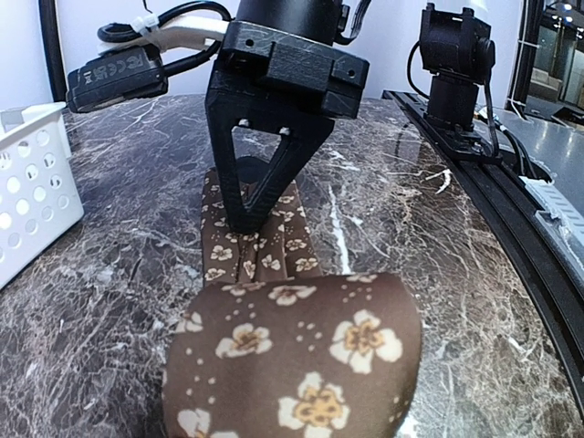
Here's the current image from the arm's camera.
> Does the point at 483,171 appear closer to the camera than the point at 527,74 in this picture?
yep
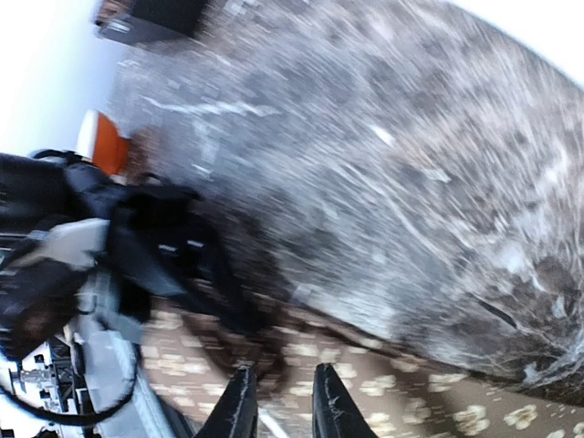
> Does the point at 527,116 appear closer to the camera than the point at 104,369 in this picture?
yep
